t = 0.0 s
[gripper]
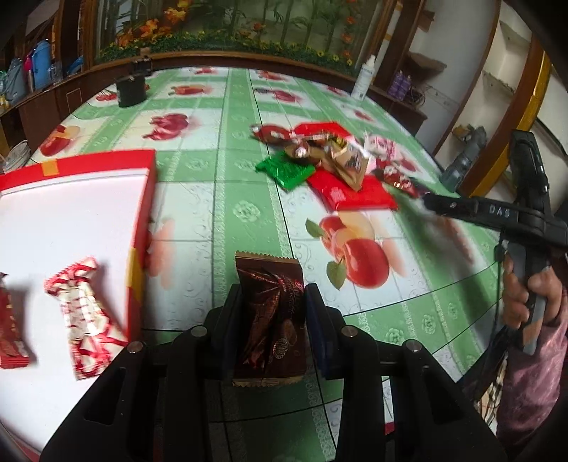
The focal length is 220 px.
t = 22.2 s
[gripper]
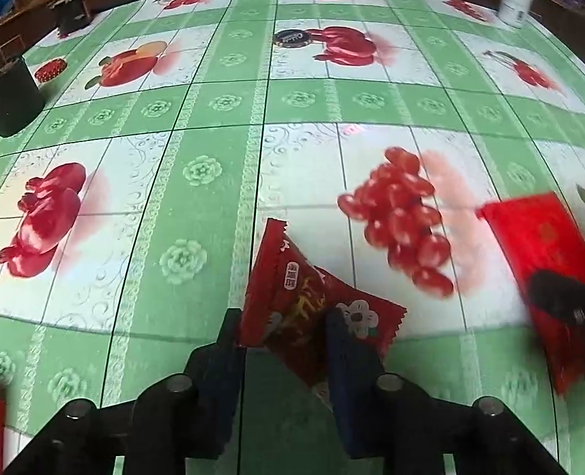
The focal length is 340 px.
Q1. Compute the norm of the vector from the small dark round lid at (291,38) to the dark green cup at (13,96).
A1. 26.2 cm

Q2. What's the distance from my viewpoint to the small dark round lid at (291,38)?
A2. 27.9 cm

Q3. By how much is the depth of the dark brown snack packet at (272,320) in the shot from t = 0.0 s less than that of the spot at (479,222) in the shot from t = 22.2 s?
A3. 6.8 cm

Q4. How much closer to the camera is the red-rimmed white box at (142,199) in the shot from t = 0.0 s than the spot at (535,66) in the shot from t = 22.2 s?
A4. 15.5 cm

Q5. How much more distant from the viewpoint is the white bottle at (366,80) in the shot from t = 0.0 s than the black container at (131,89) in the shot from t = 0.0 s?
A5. 26.4 cm

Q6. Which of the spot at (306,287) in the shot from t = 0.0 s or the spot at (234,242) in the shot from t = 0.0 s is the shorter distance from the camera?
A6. the spot at (306,287) in the shot from t = 0.0 s

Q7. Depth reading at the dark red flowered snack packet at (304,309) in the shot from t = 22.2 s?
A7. 11.7 cm

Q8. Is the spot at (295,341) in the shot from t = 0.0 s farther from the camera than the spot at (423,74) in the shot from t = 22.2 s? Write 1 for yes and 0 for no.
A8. 0

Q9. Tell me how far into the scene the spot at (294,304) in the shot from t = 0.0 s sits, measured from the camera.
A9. 10.5 cm

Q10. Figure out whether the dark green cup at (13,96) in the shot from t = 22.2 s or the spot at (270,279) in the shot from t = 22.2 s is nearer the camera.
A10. the spot at (270,279) in the shot from t = 22.2 s

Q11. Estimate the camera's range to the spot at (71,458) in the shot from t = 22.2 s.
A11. 5.0 cm

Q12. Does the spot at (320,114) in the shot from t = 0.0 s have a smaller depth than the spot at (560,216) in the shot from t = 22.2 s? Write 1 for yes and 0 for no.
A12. 0

